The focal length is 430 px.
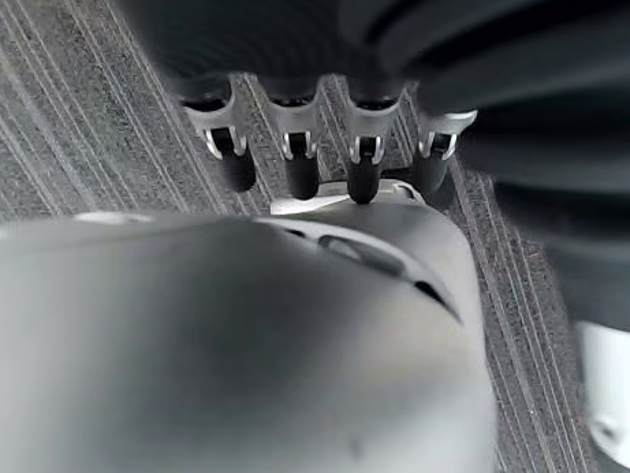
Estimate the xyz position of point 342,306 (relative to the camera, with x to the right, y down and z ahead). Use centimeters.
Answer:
(0.6, 1.5, 8.6)

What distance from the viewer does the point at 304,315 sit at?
7.9 cm

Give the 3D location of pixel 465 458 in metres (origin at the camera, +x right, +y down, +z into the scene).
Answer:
(0.031, 0.046, 0.080)

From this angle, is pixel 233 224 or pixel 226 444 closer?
pixel 226 444

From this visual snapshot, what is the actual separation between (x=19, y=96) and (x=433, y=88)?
688 millimetres

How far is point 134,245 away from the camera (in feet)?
0.283

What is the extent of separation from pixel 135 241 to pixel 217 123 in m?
0.082

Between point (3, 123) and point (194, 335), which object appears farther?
point (3, 123)

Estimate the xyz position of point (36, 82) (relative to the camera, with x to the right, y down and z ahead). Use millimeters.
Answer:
(-343, -187, 606)

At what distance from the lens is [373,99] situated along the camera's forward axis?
0.133 meters

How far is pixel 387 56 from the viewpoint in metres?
0.064

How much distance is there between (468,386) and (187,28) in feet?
0.300

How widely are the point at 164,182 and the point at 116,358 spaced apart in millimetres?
587

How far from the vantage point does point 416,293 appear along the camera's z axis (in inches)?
4.23

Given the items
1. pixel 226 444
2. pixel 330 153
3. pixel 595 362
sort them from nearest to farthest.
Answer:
1. pixel 226 444
2. pixel 595 362
3. pixel 330 153

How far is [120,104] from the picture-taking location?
1.972ft

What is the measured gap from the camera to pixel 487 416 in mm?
105

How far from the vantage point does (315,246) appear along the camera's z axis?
0.101m

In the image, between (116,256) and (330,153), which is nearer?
(116,256)

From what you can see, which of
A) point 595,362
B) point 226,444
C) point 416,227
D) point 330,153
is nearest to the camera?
point 226,444

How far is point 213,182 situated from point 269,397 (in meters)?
0.570

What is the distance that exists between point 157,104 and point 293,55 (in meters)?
0.572

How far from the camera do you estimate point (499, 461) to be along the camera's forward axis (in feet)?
2.188
